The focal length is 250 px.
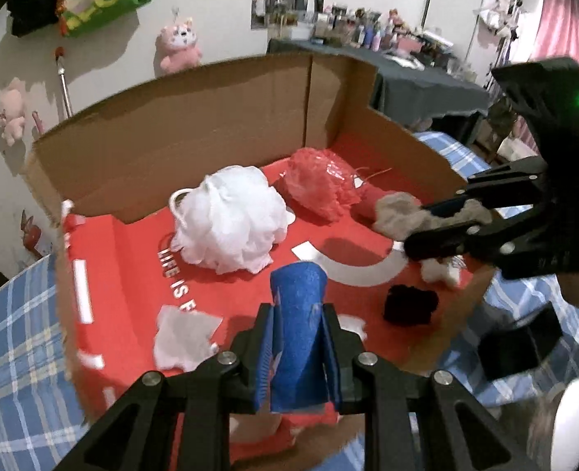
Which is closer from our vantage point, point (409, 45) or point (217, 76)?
point (217, 76)

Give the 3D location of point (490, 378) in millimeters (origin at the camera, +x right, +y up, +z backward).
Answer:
(186, -130, -149)

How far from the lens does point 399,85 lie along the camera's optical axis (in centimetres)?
63.4

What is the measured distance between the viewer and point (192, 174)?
24.9 cm

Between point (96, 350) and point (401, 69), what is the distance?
1.076 metres

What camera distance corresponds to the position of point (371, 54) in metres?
0.850

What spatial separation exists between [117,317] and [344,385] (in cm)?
17.2

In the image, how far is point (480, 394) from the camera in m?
0.145

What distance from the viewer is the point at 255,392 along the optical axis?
0.218 feet

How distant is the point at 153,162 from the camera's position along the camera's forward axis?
0.688 feet

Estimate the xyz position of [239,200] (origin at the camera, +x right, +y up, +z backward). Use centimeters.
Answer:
(-3.6, 2.5, -17.8)

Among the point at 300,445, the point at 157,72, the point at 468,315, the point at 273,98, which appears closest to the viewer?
the point at 300,445

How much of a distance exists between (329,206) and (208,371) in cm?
19.3

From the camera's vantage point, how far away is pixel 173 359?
0.143m

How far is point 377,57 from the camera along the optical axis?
2.721ft

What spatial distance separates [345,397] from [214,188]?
155mm

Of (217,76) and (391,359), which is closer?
(391,359)

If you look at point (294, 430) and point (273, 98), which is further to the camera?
point (273, 98)

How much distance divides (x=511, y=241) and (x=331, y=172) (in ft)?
0.542

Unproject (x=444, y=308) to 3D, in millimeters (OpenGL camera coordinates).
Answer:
(143, -65, -195)

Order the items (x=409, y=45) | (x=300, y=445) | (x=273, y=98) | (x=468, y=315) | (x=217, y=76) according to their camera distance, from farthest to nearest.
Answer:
1. (x=409, y=45)
2. (x=273, y=98)
3. (x=217, y=76)
4. (x=468, y=315)
5. (x=300, y=445)

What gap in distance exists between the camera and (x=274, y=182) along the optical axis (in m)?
0.285

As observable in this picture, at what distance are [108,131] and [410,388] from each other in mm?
255
